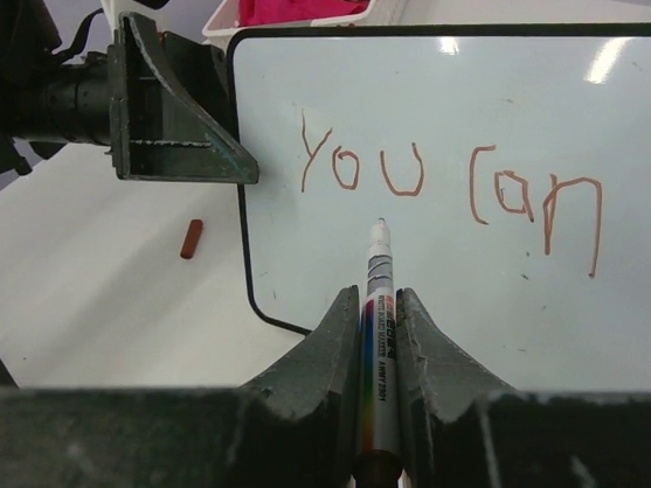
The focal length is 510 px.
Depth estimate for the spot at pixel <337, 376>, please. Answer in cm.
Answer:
8.4 centimetres, roughly.
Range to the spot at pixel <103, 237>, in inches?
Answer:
About 22.2 inches from the camera.
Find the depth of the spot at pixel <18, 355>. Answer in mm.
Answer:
Roughly 495 millimetres.
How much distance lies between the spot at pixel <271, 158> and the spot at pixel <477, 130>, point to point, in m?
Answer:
0.143 metres or so.
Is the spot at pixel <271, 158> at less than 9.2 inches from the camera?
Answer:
No.
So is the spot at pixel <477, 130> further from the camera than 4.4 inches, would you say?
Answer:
Yes.
